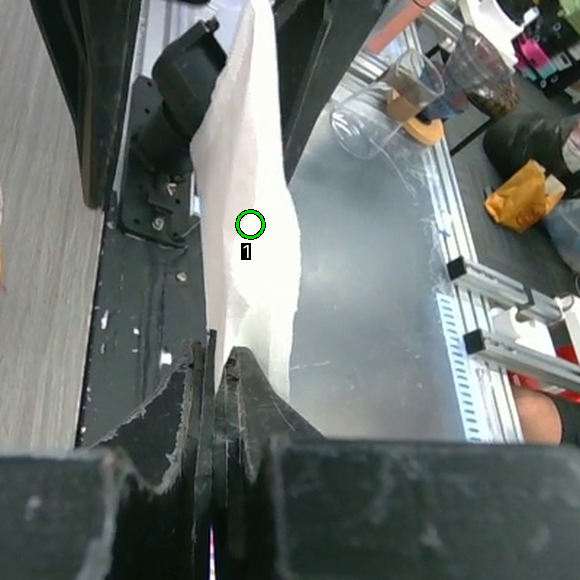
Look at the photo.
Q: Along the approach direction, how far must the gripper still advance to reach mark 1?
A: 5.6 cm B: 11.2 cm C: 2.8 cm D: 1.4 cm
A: D
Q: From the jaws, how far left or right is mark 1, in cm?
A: 0.8 cm to the right
